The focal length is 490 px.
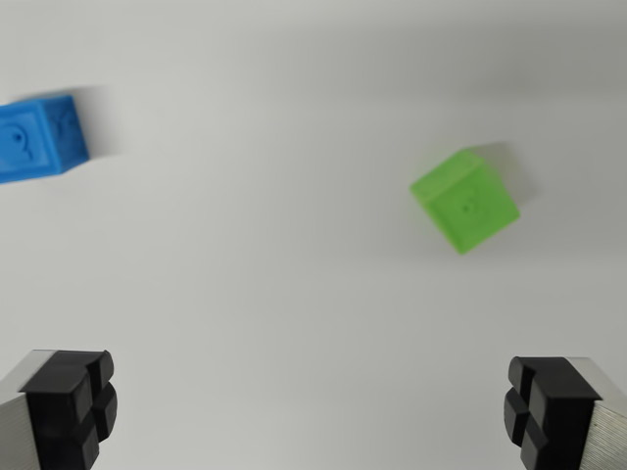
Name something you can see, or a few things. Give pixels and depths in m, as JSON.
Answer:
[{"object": "blue cube", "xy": [39, 138], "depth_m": 0.350}, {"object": "green cube", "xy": [464, 199], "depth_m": 0.370}, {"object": "white table", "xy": [274, 255], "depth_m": 0.433}]

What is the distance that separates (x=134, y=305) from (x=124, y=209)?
89 mm

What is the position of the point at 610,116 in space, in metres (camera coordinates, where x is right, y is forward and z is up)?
(0.232, 0.400, 0.096)

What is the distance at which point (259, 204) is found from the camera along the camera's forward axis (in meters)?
0.418

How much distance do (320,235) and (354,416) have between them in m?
0.190

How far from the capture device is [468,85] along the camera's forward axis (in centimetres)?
39.1

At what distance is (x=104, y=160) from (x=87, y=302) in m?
0.131

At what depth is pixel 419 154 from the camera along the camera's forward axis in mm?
407

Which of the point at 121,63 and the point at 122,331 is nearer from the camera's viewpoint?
the point at 121,63

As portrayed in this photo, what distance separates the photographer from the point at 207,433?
491mm

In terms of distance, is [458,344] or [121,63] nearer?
[121,63]

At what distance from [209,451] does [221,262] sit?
0.669 feet

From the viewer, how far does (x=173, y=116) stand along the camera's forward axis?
15.52 inches

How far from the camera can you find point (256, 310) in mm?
450

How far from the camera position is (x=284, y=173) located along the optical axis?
41.0 centimetres

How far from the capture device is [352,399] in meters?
0.481

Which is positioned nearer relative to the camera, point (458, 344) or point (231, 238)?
point (231, 238)

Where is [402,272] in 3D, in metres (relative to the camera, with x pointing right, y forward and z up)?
(0.072, 0.440, -0.032)
